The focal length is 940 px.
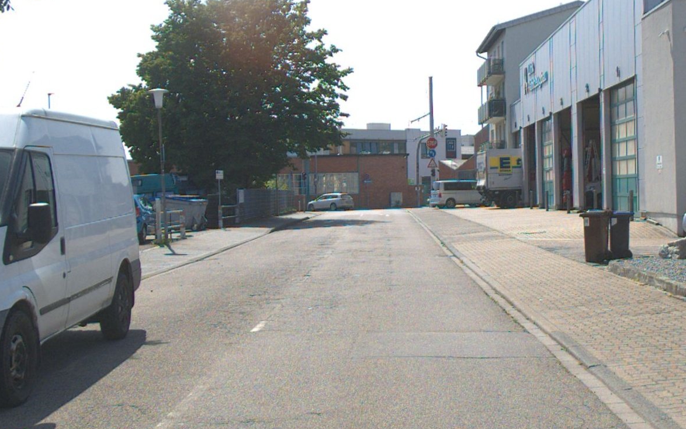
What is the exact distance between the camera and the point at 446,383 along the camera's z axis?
300 inches

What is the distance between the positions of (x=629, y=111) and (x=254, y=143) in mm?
21525

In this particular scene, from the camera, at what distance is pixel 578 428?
20.1ft

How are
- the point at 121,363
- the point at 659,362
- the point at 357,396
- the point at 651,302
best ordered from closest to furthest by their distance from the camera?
the point at 357,396 → the point at 659,362 → the point at 121,363 → the point at 651,302

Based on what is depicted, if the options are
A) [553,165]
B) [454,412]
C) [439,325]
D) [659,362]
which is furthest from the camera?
[553,165]

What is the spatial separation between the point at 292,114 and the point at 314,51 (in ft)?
14.3

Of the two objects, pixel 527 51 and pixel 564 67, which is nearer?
pixel 564 67

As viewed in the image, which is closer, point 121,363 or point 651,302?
point 121,363

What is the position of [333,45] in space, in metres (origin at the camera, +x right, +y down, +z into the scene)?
(-0.51, -9.13, 53.67)

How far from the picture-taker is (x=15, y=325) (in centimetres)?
718

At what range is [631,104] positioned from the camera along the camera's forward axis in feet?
110

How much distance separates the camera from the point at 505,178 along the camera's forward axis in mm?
59877

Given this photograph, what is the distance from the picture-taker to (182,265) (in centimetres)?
2172

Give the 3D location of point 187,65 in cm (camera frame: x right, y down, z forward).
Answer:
(-800, -733, 4935)

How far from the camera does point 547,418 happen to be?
20.9ft

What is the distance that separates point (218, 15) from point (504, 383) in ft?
150

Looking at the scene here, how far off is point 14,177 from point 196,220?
103 feet

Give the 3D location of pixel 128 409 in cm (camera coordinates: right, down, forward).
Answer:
(-156, 136, 705)

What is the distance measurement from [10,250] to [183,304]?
6.41 metres

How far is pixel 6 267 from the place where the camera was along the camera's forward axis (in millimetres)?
7154

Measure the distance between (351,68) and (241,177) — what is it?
885 cm

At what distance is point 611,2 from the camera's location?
3485cm

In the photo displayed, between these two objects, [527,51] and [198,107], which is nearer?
[198,107]
